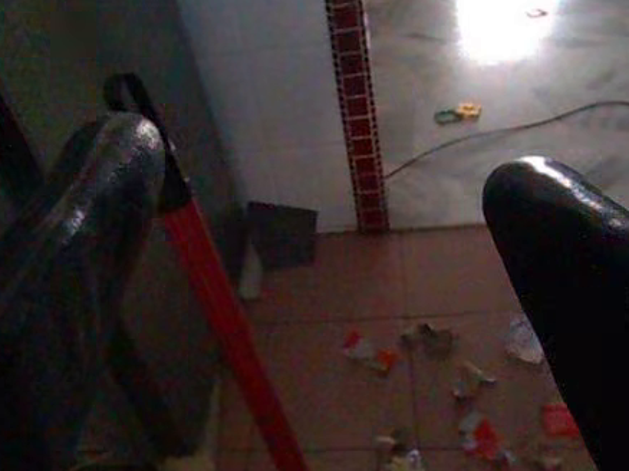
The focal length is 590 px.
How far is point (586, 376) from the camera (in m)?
0.076
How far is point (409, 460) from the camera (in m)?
0.918
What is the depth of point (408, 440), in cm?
96.5
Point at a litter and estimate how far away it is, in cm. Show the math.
Location: (361, 351)
Edge pixels: (344, 340), (391, 365)
Apparent size = sqrt((391 - 344)**2 + (365 - 340)**2) = 53 px
Actual size ~ 10.6 cm
Depth = focal length * actual size / apparent size = 590 * 10.6 / 53 = 118.0 cm
